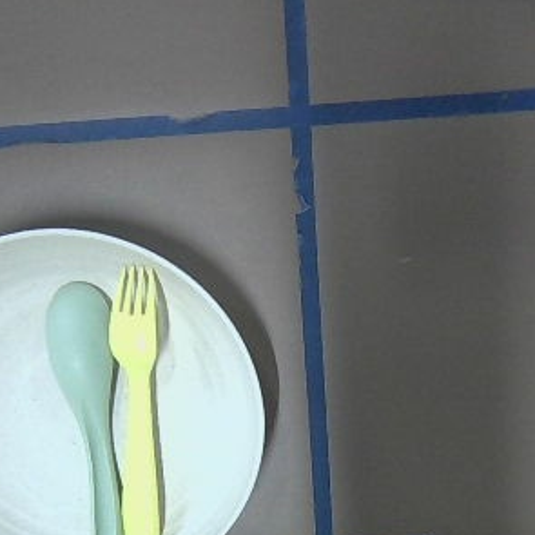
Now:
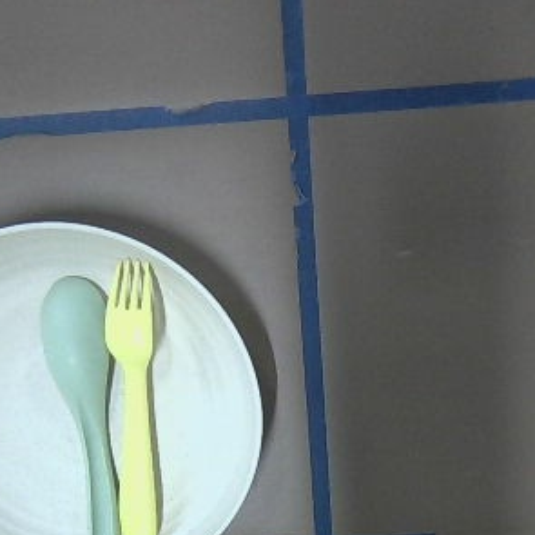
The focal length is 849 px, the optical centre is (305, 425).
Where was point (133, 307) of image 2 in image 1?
[137, 312]
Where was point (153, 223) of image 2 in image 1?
[157, 230]
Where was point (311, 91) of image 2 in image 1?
[313, 101]
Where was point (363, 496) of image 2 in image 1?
[364, 499]
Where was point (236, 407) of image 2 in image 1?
[238, 411]
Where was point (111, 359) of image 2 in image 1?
[115, 364]
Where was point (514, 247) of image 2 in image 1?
[513, 254]
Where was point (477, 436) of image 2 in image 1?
[477, 441]
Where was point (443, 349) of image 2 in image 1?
[443, 354]
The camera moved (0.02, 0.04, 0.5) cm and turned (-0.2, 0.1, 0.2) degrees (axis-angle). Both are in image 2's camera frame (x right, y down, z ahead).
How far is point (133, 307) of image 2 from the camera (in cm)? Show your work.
Match in image 1: (137, 312)
Lens distortion: small
Without the rotation = (137, 312) rotated by (0.2, -0.1, -0.2) degrees = (135, 310)
Shift in y = 310 − 307 = 3 px, too small to triangulate
Depth by eye ≈ 42.3 cm
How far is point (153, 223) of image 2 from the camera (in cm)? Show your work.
Match in image 1: (157, 230)
Lens distortion: small
Without the rotation = (157, 230) rotated by (0.2, -0.1, -0.2) degrees = (155, 227)
Shift in y = 227 − 223 = 4 px, too small to triangulate
Depth by eye ≈ 42.9 cm
